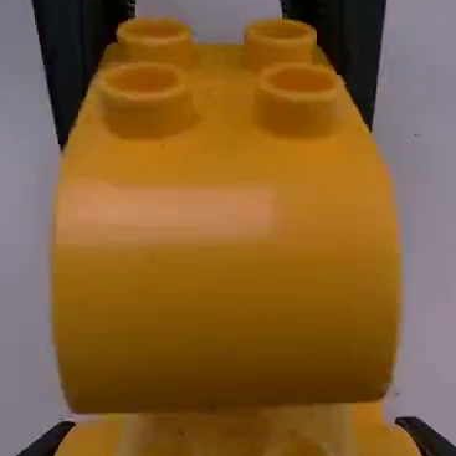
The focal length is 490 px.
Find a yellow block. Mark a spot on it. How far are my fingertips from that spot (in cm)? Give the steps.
Where the fingertips would meet: at (242, 447), depth: about 9.5 cm
Yellow block: at (228, 251), depth: about 4.7 cm
Ahead = object depth - fingertip depth = 4.7 - 9.5 = -4.8 cm
Right of the fingertips: about -0.2 cm
Down from the fingertips: about -3.7 cm
Total distance = sqrt(ahead^2 + right^2 + down^2) = sqrt((-4.8)^2 + (-0.2)^2 + (-3.7)^2) = 6.1 cm
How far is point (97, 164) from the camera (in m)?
0.050
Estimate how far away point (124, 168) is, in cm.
5.0
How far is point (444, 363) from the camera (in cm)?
12.2
